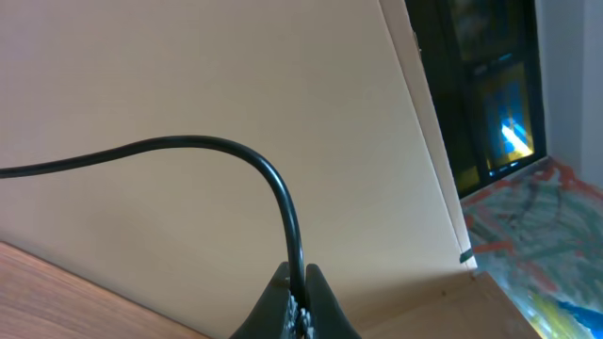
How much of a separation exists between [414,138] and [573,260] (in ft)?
7.01

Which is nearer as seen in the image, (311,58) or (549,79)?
(311,58)

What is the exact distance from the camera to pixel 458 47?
1785 millimetres

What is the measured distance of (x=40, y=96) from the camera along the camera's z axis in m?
0.42

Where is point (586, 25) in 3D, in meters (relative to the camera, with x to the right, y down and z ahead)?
(1.476, -0.749, 1.573)

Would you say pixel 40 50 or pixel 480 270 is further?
pixel 480 270

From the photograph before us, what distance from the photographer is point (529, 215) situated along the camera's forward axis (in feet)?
7.29

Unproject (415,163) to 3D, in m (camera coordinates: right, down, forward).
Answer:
(0.231, -0.014, 0.624)

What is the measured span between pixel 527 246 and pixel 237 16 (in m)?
2.47

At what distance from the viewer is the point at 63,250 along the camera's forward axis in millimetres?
593

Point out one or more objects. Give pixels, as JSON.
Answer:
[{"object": "black cable", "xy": [273, 184]}]

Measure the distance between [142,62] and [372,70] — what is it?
1.117ft

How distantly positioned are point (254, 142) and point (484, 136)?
2.23 metres

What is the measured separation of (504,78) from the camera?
197.5cm

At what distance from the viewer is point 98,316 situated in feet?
2.05

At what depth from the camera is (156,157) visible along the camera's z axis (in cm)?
51.1

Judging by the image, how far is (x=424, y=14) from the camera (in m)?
1.64

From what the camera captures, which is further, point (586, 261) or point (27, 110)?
point (586, 261)
